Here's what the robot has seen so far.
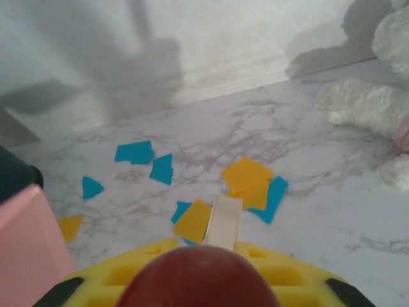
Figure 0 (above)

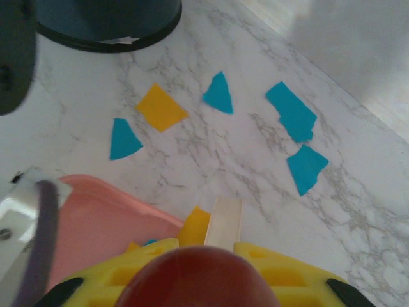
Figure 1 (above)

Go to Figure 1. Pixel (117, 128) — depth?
Approx. 11 in
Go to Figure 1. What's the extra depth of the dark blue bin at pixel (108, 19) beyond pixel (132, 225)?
Approx. 2 in
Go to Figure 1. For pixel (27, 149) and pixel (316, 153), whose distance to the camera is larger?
Pixel (316, 153)
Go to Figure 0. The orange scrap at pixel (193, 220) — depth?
Approx. 15 in
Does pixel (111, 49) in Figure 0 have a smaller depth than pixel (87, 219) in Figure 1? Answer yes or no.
No
